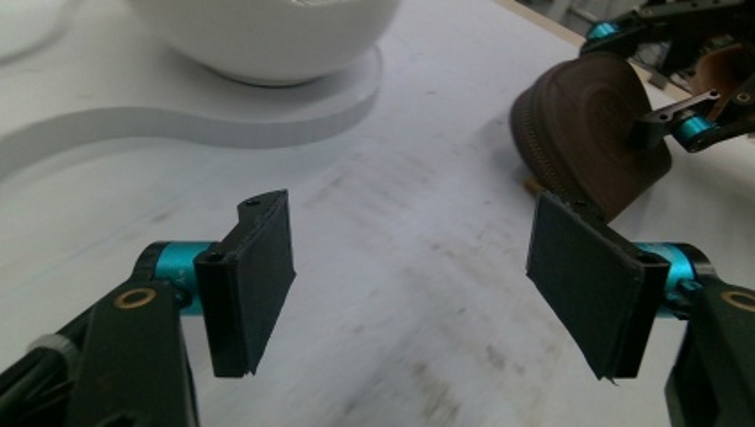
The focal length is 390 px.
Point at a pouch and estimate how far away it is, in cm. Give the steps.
Location: (577, 125)
Opposite edges: (550, 69), (632, 200)
Apparent span = √((632 - 550)² + (200 - 69)²) = 155 px
True span ≈ 8.1 cm
Distance from the camera = focal length · true span / apparent span = 390 · 8.1 / 155 = 20.4 cm
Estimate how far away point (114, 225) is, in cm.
13.8
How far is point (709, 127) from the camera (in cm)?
19.8
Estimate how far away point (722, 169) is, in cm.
30.9
